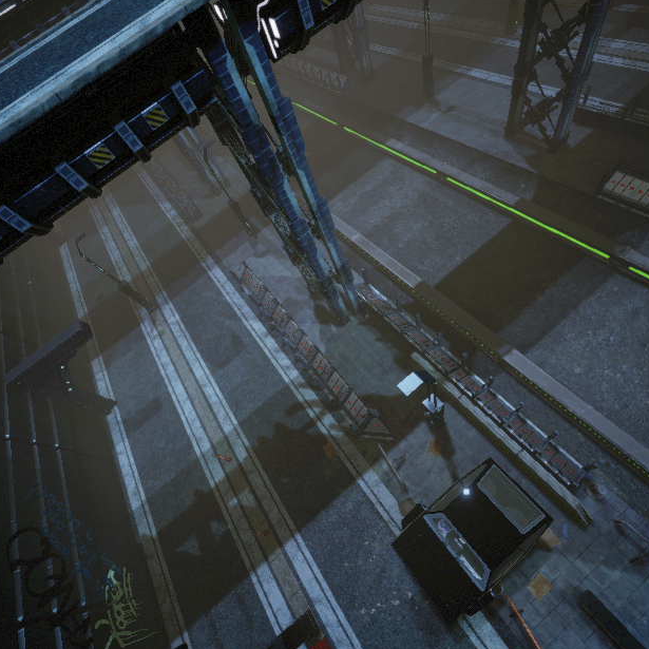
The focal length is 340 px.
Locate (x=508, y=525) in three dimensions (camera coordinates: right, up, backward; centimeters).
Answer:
(477, -522, -880)

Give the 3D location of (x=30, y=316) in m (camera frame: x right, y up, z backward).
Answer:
(-15.61, 0.44, -17.81)

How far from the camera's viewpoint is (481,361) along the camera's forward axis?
14.3 meters

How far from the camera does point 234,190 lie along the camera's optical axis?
78.5 feet

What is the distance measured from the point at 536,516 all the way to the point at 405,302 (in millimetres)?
9905

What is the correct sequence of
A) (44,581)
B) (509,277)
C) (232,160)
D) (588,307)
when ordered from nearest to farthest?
(44,581), (588,307), (509,277), (232,160)

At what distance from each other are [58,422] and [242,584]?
33.2 ft

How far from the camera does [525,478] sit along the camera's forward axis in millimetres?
11144

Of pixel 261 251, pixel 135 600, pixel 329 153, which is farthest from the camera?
pixel 329 153

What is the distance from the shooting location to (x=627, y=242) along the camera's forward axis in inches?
583

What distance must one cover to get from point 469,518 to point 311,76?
32.5 meters

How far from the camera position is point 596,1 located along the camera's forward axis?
12.2 metres

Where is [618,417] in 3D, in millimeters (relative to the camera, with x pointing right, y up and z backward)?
(10507, -3322, -12114)

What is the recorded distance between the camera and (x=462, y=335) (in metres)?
15.0

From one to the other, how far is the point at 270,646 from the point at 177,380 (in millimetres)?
11887

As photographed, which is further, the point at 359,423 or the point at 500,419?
the point at 359,423

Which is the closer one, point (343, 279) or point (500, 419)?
point (500, 419)

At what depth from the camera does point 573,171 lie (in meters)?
16.4

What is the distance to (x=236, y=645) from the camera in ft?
36.8

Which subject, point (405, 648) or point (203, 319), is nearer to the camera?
point (405, 648)

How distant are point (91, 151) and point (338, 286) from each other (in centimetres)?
1195

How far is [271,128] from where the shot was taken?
2870 cm

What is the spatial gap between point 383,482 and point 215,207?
20.5 m
